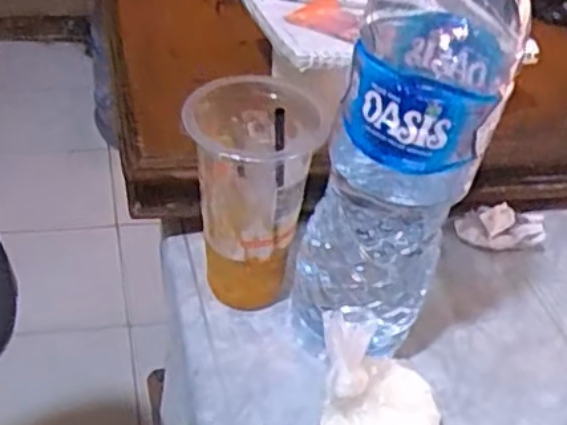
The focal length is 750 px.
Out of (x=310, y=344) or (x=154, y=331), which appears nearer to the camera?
(x=310, y=344)

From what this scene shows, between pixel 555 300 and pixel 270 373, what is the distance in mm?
248

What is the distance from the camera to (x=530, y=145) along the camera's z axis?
0.64 metres

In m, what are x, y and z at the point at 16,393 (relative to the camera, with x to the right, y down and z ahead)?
(-0.549, 0.373, 1.538)

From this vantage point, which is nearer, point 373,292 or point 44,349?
point 373,292

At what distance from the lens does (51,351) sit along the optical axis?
1538 mm

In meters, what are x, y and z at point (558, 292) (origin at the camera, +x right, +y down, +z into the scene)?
(0.221, 0.064, 0.618)

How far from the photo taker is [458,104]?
15.00 inches

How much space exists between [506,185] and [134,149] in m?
0.32

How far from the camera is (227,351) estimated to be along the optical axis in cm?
52.4

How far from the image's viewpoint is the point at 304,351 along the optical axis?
53.2cm

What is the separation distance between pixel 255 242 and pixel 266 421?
0.377 ft

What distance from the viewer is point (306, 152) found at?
47.2 centimetres

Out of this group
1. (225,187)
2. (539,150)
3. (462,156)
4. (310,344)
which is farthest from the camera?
(539,150)

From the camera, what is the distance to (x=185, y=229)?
616 millimetres

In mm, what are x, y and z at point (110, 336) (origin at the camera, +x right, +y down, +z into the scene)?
(-353, 253, 1531)

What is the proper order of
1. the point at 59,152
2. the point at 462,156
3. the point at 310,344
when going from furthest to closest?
the point at 59,152 → the point at 310,344 → the point at 462,156

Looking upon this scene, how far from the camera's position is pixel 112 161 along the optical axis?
2.00 m

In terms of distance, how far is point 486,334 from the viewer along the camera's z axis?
0.57m

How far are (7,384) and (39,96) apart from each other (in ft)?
2.71

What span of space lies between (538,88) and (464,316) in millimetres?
237

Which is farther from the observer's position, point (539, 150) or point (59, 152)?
point (59, 152)

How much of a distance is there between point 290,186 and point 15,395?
1262 mm
